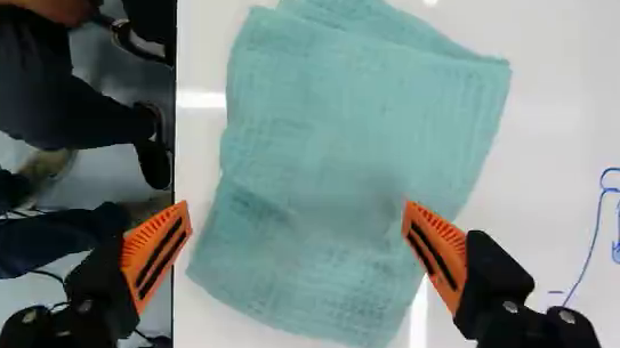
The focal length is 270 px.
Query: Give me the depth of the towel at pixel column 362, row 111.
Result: about 0.189m
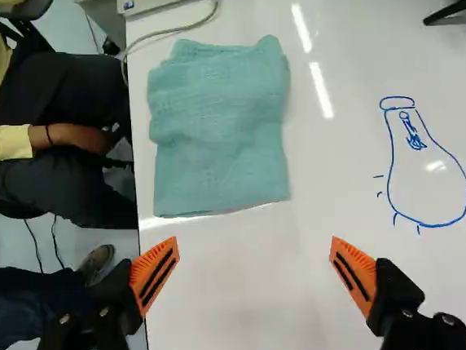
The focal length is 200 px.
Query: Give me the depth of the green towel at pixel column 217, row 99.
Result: about 0.252m
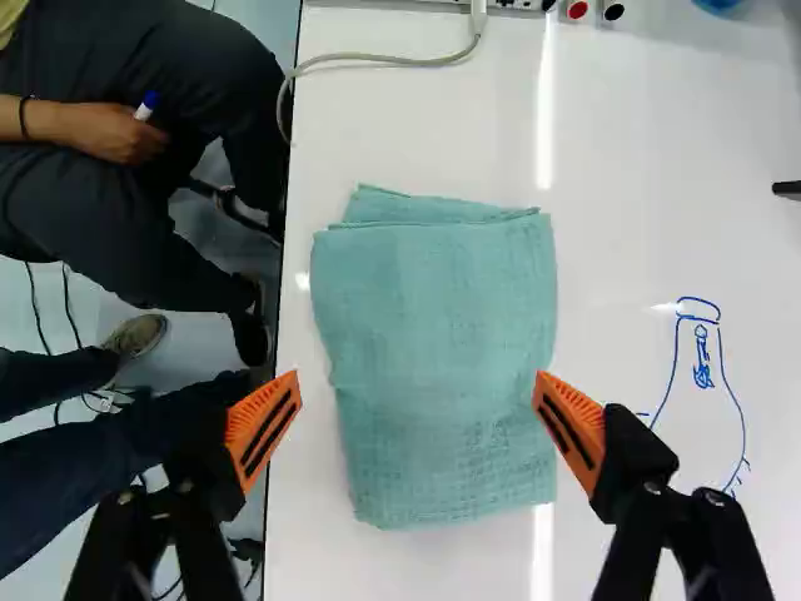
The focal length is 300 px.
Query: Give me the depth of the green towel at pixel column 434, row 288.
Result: about 0.227m
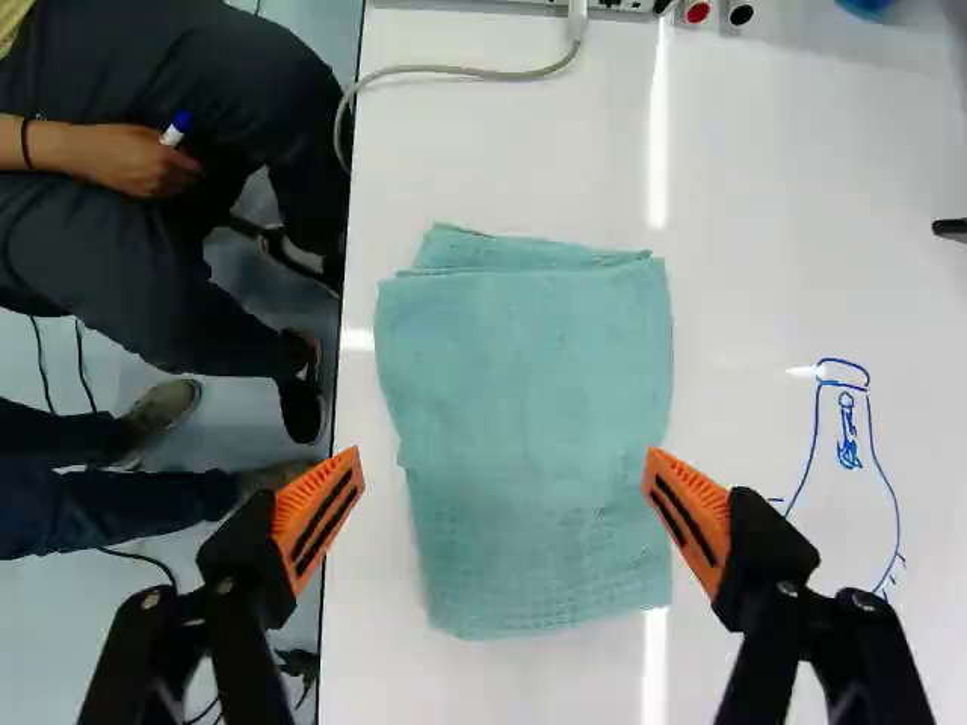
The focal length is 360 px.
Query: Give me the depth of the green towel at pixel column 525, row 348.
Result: about 0.227m
